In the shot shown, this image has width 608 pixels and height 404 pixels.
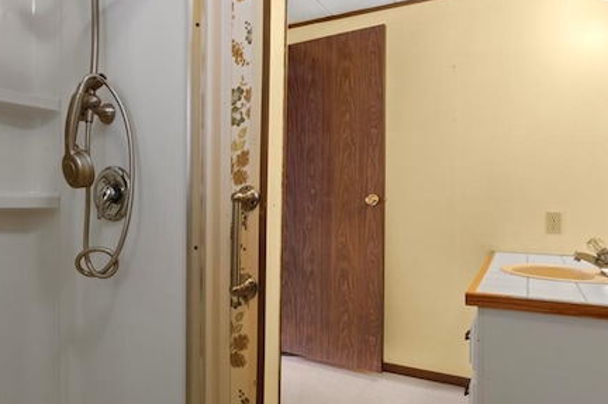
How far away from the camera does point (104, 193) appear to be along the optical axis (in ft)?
4.34

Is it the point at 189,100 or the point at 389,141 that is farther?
the point at 389,141

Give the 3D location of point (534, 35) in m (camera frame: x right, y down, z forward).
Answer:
(1.21, -0.88, 2.63)

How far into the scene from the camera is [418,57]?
2.89 meters

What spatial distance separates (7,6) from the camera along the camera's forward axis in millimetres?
1375

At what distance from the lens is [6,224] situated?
1394mm

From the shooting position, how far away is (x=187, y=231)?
45.6 inches

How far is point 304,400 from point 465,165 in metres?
1.57

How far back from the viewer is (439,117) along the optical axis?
112 inches

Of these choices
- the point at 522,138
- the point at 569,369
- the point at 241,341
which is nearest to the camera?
the point at 241,341

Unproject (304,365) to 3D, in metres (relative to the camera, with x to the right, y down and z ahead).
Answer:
(-0.01, 1.04, 3.11)

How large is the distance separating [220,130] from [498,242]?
2041 mm

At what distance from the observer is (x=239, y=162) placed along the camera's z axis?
1.12 m

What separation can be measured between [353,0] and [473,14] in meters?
0.68

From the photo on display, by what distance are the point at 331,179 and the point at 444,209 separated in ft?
2.25

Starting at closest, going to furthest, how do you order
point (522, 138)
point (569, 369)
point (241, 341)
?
point (241, 341)
point (569, 369)
point (522, 138)

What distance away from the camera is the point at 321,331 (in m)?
3.07

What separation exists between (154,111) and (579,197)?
2.22m

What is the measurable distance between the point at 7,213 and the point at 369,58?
222 cm

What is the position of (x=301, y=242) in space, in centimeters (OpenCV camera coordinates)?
(-2, 26, 314)

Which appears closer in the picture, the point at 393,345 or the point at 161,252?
the point at 161,252

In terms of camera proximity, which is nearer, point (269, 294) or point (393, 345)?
point (269, 294)

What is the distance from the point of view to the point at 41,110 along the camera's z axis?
4.70 ft
